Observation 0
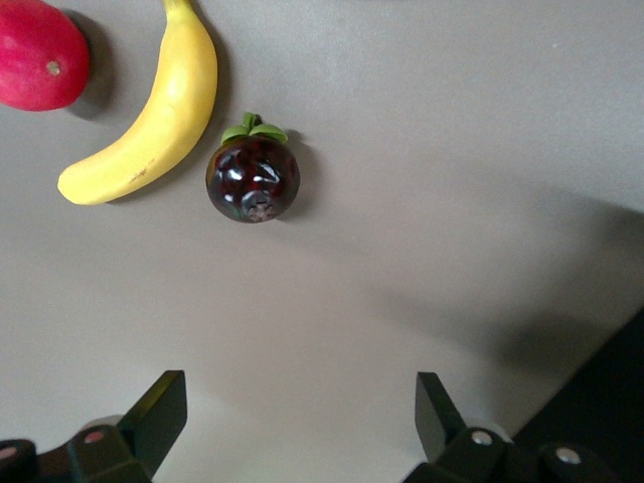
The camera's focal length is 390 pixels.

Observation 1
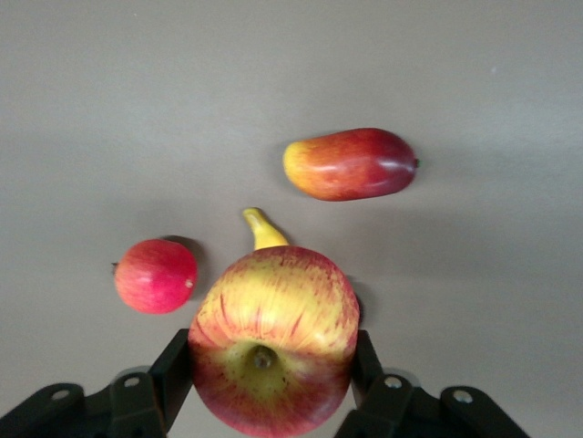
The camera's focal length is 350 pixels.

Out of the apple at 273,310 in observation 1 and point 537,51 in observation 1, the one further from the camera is point 537,51 in observation 1.
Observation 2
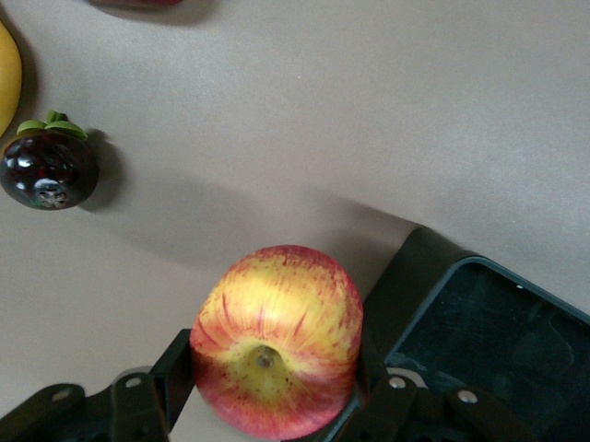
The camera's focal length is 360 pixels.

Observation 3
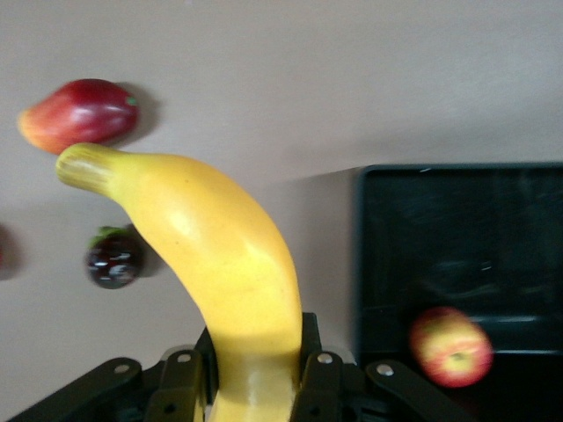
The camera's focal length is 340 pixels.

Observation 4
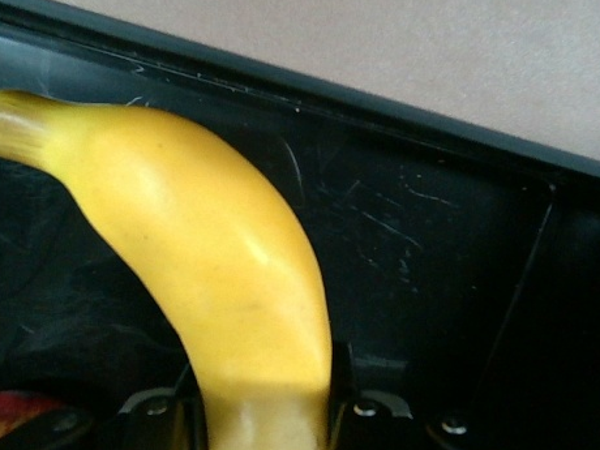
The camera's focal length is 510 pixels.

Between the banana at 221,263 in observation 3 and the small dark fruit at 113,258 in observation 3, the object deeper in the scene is the small dark fruit.
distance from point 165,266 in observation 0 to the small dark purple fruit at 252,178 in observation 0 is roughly 15.7 centimeters
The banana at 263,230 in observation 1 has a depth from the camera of 36.3 centimeters.
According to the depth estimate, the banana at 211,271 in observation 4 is 11.7 centimeters from the camera.
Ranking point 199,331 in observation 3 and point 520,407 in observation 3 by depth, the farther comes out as point 199,331 in observation 3.
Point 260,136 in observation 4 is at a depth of 21.2 centimeters.
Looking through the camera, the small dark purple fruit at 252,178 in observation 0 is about 23.8 centimeters away.
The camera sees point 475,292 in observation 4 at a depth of 23.5 centimeters.
